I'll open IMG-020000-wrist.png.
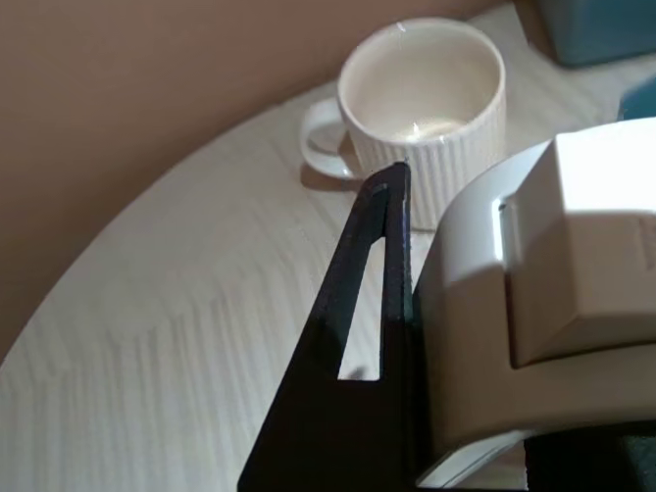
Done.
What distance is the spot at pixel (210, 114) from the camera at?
Approx. 19.1 inches
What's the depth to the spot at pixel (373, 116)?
Approx. 16.0 inches
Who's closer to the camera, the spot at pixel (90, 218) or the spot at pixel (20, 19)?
The spot at pixel (20, 19)
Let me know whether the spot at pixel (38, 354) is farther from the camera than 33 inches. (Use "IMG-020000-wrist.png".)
Nope
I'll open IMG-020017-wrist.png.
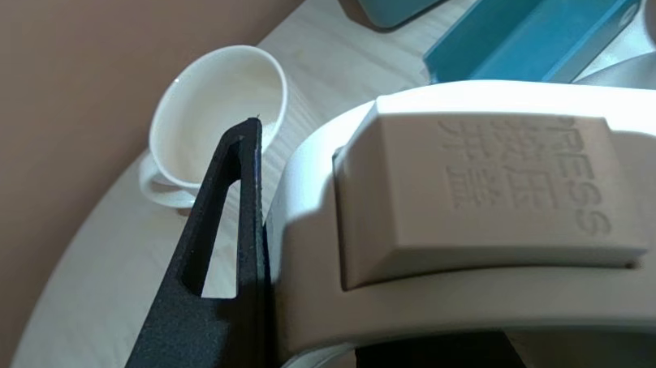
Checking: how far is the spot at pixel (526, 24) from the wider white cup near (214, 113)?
Approx. 8.3 inches
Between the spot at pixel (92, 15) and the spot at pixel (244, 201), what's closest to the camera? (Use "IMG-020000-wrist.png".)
The spot at pixel (92, 15)
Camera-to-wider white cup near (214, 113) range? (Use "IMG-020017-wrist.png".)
Approx. 13.8 inches
